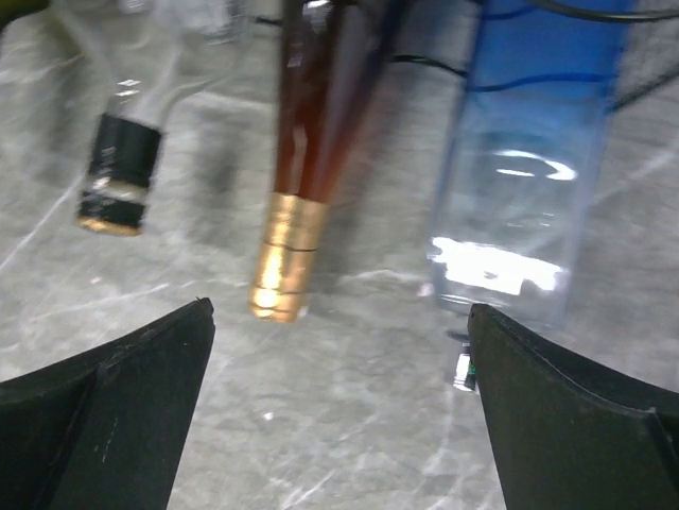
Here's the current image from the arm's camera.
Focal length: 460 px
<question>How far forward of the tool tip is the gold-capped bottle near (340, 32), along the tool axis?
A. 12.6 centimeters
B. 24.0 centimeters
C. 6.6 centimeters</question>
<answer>A</answer>
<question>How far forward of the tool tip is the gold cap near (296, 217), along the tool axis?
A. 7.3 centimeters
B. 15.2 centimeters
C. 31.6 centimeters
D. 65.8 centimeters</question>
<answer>A</answer>
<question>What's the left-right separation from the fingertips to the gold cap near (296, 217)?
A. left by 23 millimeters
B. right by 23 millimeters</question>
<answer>A</answer>
